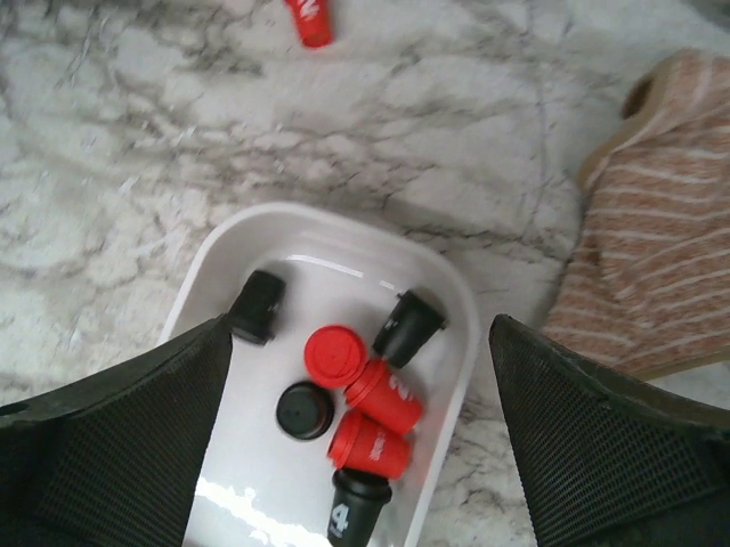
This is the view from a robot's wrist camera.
The distance from the fingertips to the black coffee capsule located at (414,319) is 12.2 centimeters.
